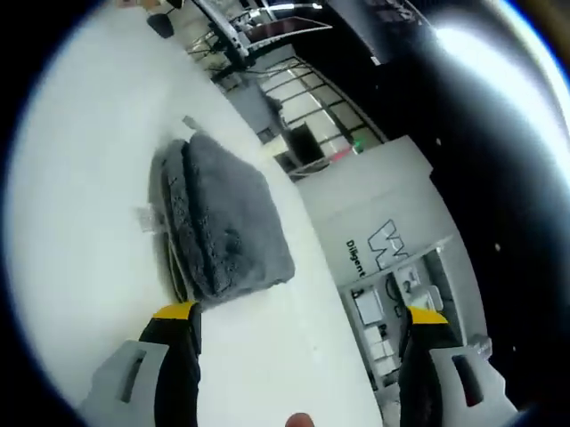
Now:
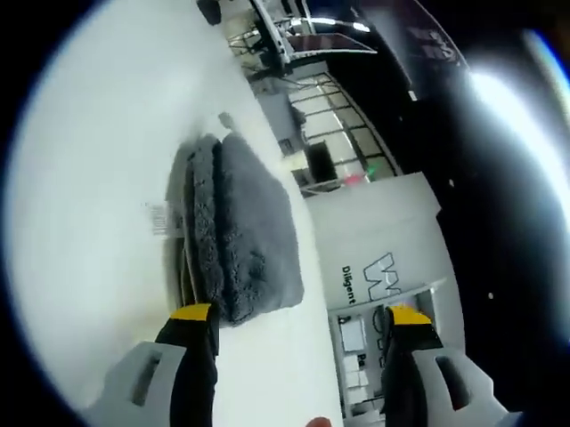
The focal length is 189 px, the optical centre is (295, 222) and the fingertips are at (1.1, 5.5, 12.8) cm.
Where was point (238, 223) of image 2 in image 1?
[209, 206]
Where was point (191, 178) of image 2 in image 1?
[166, 179]
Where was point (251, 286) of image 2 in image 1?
[228, 259]
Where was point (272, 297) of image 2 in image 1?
[251, 268]
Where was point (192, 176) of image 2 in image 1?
[167, 177]
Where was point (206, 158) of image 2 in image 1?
[176, 159]
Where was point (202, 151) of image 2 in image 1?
[173, 154]
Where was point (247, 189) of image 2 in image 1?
[215, 176]
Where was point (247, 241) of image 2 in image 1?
[220, 221]
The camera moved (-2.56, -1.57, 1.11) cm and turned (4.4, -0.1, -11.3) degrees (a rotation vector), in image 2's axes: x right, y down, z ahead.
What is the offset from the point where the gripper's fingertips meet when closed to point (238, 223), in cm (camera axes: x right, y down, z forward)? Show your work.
Same point in image 1: (209, 206)
Lens distortion: too large to triangulate
Depth by eye ≈ 13.4 cm
Right of the camera ≈ -4.2 cm
Down from the camera ≈ 0.1 cm
Offset = (right, down, depth) - fingertips = (-4.2, 0.1, 13.4) - (1.1, 5.5, 12.8) = (-5.3, -5.4, 0.6) cm
Between the fingers? no
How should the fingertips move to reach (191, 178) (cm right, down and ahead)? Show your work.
Same point in image 1: (166, 179)
Lens distortion: too large to triangulate
Depth by eye ≈ 13.5 cm
Right of the camera ≈ -8.5 cm
Down from the camera ≈ -3.6 cm
Offset = (right, down, depth) - fingertips = (-8.5, -3.6, 13.5) - (1.1, 5.5, 12.8) = (-9.6, -9.1, 0.7) cm
Between the fingers? no
